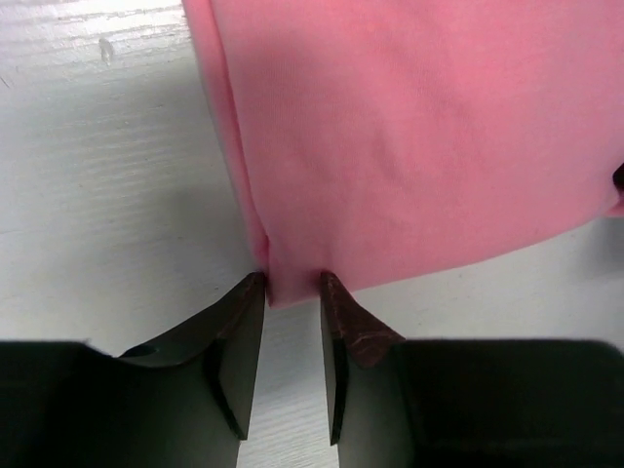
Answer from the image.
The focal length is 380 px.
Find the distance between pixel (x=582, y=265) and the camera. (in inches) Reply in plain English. Its depth is about 7.9 in.
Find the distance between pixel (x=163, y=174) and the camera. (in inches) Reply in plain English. Its depth is about 4.9 in.
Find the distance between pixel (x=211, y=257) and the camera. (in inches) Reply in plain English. Its depth is about 5.5 in.
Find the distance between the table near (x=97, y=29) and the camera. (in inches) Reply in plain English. Its depth is about 4.1 in.
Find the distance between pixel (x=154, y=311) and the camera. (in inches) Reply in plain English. Its depth is about 5.7 in.
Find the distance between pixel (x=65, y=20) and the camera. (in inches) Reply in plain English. Its depth is about 4.0 in.
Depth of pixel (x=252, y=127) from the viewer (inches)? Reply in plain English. Looks like 4.8 in.
